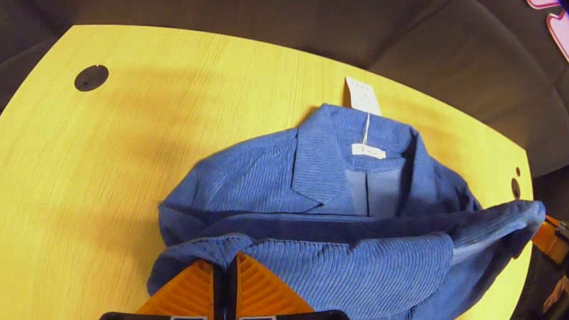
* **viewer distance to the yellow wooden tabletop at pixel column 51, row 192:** 236 mm
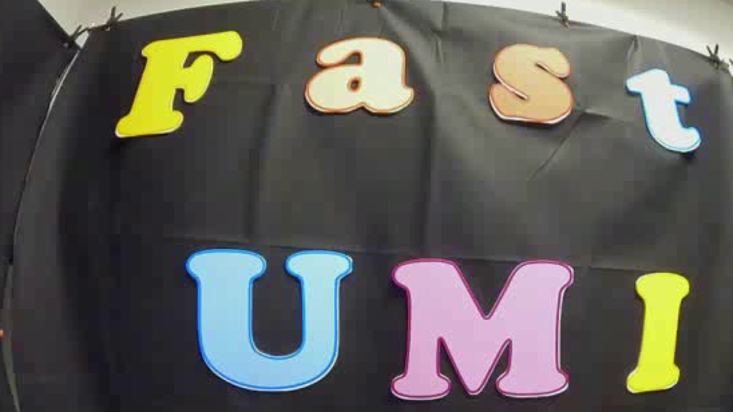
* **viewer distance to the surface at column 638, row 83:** 821 mm
